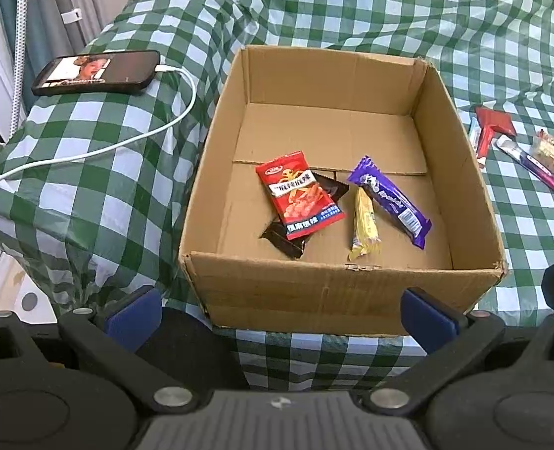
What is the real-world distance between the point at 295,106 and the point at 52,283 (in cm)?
41.7

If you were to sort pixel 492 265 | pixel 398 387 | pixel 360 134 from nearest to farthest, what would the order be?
pixel 398 387 → pixel 492 265 → pixel 360 134

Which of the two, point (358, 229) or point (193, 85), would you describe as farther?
point (193, 85)

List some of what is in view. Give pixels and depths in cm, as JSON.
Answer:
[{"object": "box", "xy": [343, 290], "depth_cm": 29.9}]

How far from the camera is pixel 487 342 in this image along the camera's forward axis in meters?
0.077

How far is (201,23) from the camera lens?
1.691 feet

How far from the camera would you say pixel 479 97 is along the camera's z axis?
599 mm

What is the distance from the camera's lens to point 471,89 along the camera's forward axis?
0.605 m

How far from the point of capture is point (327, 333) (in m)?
0.374

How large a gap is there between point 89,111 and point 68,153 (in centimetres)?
6.2

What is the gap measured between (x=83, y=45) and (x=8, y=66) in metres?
0.324

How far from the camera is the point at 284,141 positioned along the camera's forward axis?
0.496m

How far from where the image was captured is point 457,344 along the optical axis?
78 mm

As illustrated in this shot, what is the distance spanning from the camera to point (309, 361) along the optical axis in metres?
0.394

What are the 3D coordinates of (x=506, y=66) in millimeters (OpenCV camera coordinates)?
(472, -318, 597)

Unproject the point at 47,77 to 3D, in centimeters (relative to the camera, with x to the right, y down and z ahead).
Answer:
(-28.4, -17.6, 36.1)

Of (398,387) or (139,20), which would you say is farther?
(139,20)

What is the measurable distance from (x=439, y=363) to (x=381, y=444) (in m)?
0.029
